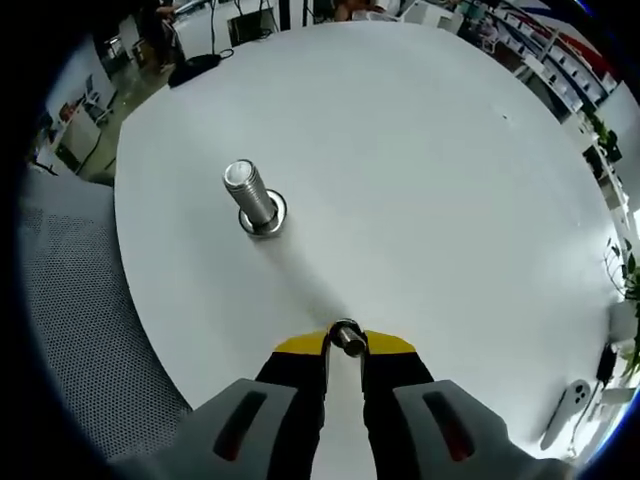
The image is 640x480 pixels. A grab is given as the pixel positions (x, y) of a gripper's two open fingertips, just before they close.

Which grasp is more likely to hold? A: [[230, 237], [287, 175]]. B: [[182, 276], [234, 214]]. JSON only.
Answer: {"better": "A", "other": "finger_hits_object"}

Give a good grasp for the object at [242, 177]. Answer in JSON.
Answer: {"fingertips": [[226, 219], [282, 184]]}

